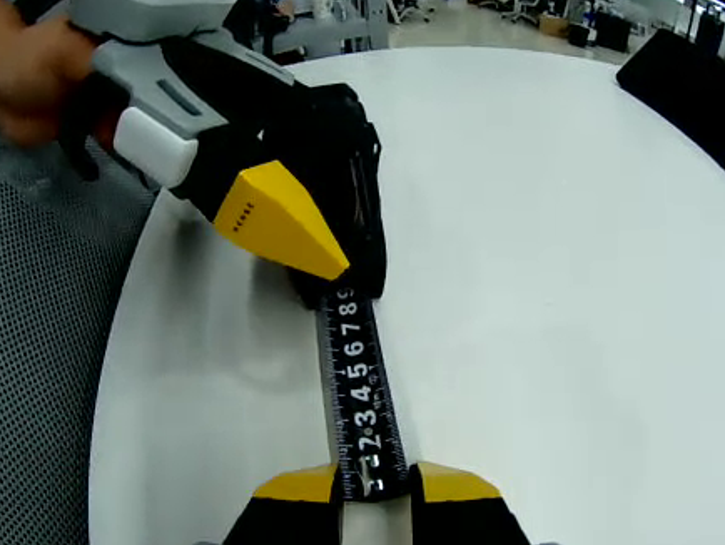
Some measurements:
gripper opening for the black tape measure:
2.4 cm
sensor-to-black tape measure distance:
11.5 cm
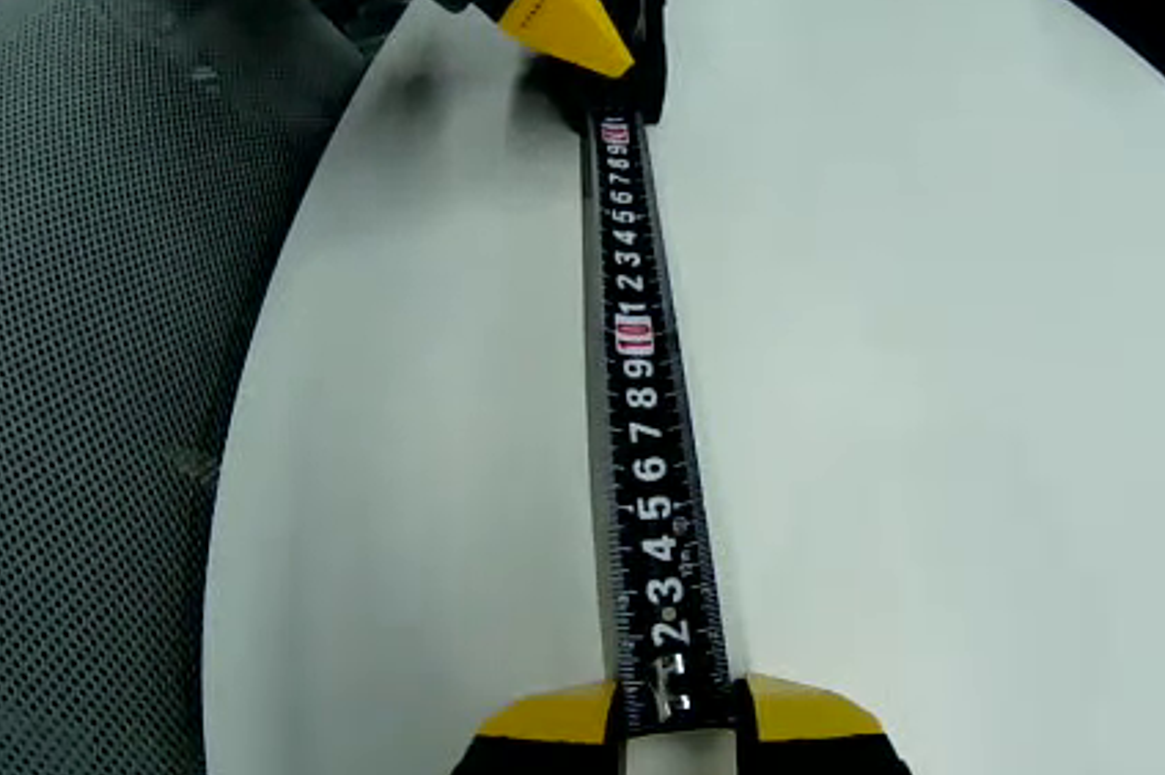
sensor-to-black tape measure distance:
11.5 cm
